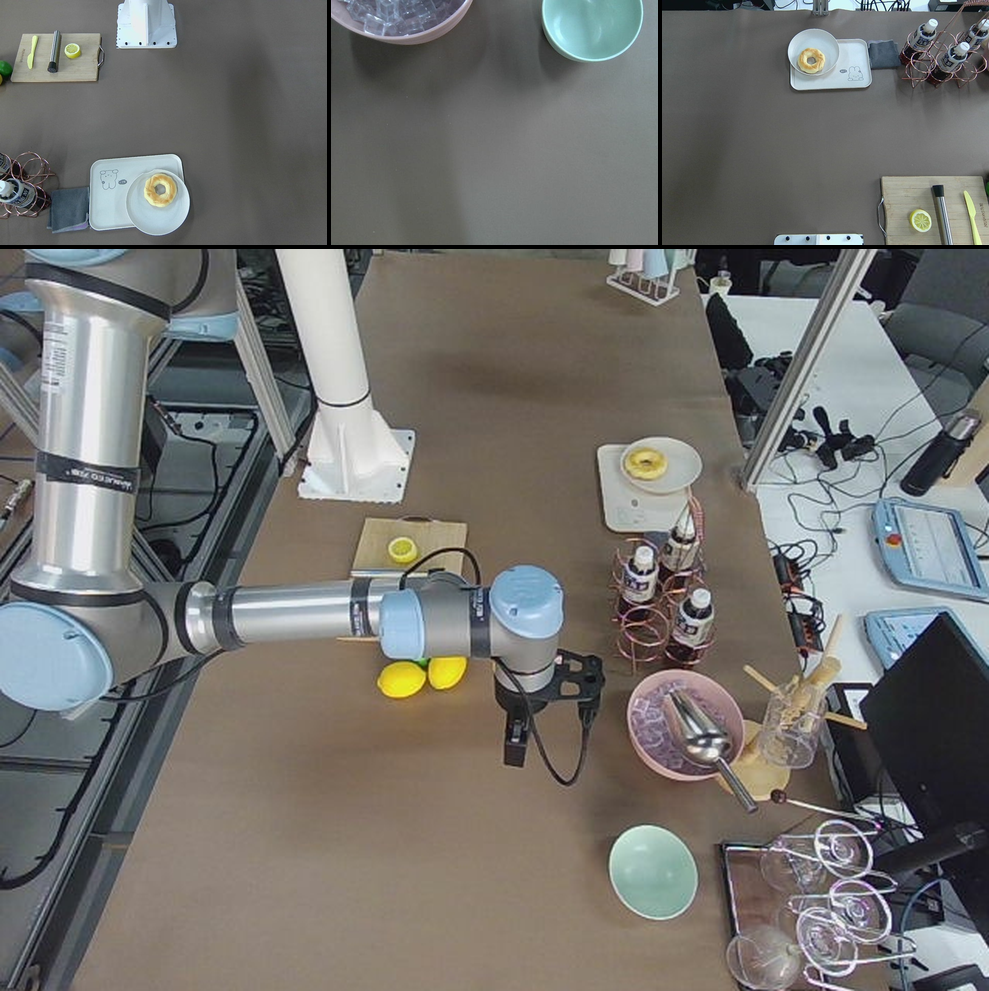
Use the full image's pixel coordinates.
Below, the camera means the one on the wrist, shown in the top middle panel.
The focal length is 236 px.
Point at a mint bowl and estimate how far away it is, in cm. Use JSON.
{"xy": [592, 28], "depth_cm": 35.7}
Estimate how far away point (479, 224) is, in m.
0.352
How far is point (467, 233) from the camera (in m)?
0.350
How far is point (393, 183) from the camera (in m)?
0.347
